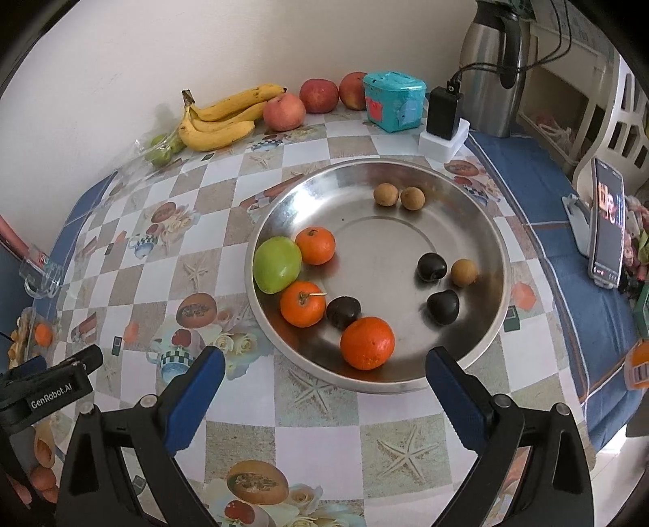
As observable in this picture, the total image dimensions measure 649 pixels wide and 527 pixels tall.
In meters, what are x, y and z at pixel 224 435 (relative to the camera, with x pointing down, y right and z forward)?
(0.132, -0.083, 0.168)

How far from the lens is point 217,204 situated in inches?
11.87

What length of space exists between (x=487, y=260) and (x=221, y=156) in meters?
0.409

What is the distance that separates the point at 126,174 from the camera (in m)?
0.434

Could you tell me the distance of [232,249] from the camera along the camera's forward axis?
260mm

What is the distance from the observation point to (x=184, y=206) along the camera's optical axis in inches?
12.43

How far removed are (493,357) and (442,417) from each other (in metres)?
0.068

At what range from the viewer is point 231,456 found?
0.158 m

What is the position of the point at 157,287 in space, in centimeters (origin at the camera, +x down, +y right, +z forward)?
(1.1, -20.1, 25.4)

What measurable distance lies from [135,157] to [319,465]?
1.925 feet

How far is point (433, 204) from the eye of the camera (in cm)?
24.2

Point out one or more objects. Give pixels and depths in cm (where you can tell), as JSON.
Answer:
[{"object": "teal box", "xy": [393, 101], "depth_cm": 27.9}, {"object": "green fruit", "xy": [277, 264], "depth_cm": 18.8}, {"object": "round steel tray", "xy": [478, 211], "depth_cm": 20.2}, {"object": "steel flask", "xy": [493, 61]}, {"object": "black charger", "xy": [444, 108], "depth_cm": 22.7}, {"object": "stand", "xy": [575, 226]}]

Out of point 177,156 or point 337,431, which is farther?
point 177,156

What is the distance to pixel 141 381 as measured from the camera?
0.199 metres

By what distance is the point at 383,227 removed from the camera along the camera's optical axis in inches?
9.67

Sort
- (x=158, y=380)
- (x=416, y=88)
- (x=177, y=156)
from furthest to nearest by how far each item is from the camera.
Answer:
(x=177, y=156), (x=416, y=88), (x=158, y=380)

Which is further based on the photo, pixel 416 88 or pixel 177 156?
pixel 177 156

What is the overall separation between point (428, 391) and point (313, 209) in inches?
8.18
